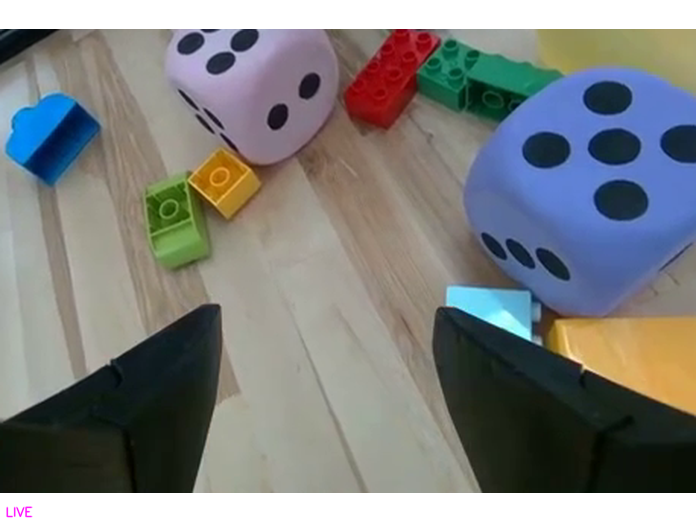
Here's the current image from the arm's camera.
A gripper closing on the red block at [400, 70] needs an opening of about 1.4 inches.
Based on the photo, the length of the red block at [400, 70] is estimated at 2.7 inches.
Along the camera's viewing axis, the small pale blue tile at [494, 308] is 9.3 inches out.
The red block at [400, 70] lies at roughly 12.1 inches from the camera.
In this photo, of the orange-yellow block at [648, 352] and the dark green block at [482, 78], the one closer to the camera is the orange-yellow block.
